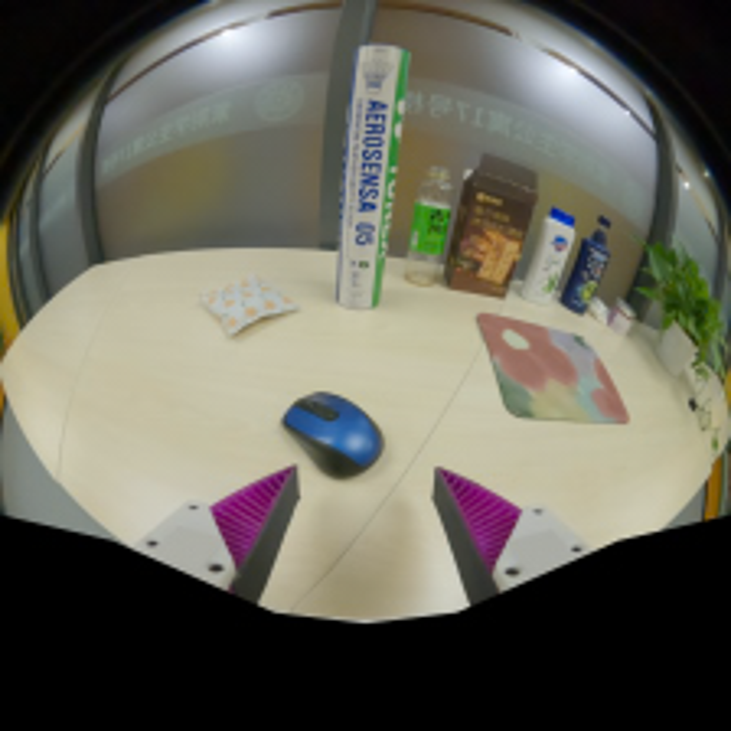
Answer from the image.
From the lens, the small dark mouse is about 0.217 m away.
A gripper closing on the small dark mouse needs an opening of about 0.056 m.
